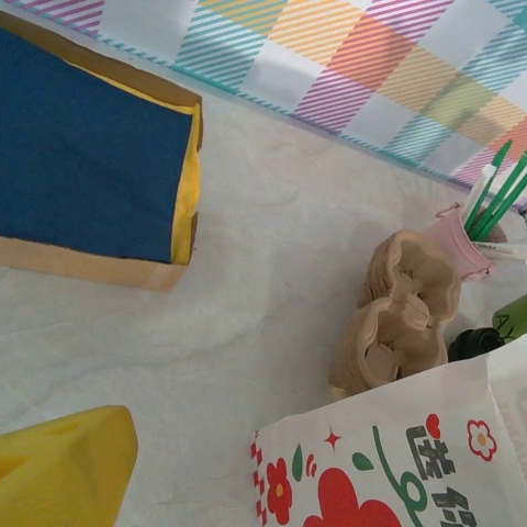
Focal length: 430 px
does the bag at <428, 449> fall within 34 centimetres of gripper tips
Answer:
yes
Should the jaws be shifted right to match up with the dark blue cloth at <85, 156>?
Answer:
no
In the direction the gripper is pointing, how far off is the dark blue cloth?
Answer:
31.1 centimetres
